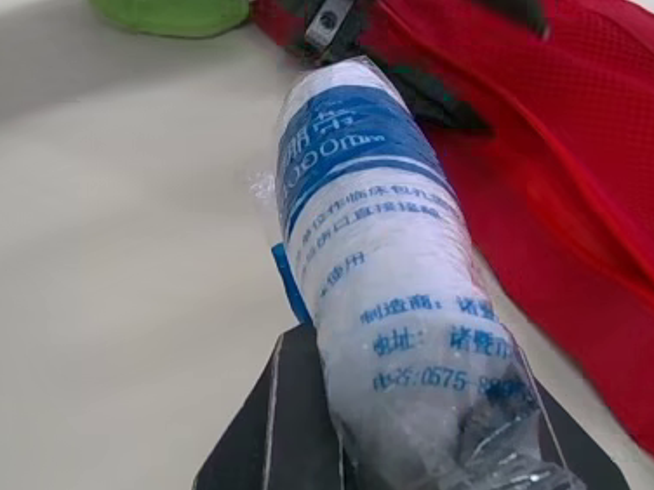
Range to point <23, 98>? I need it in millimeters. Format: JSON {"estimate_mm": 261}
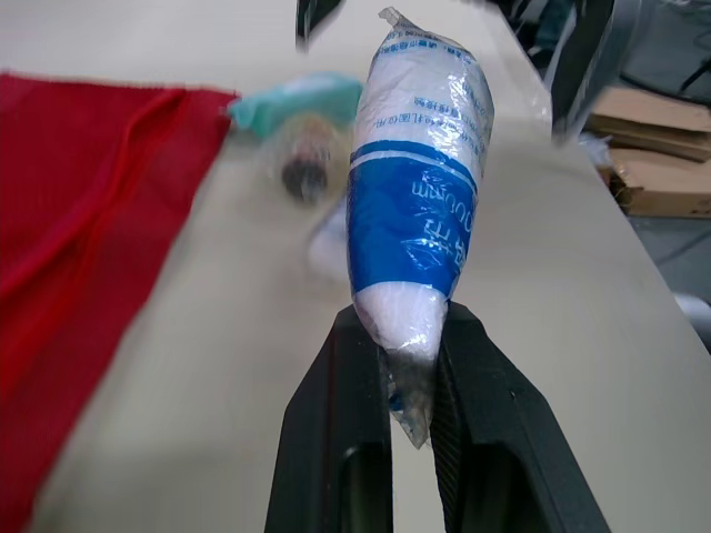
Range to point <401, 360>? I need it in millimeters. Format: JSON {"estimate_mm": 70}
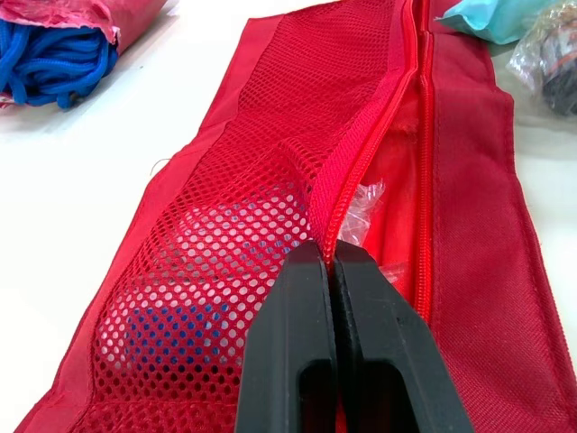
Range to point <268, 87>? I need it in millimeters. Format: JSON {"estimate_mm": 210}
